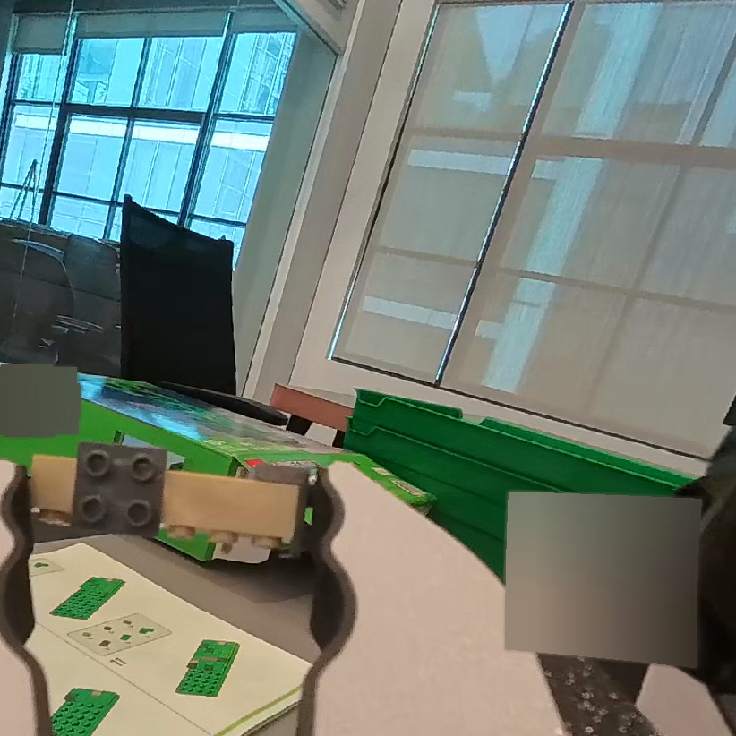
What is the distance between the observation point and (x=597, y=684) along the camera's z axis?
8.5 centimetres

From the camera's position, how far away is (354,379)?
4739 millimetres

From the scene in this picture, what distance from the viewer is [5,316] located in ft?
11.394

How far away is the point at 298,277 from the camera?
4.690 metres

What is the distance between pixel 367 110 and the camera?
4.852 metres
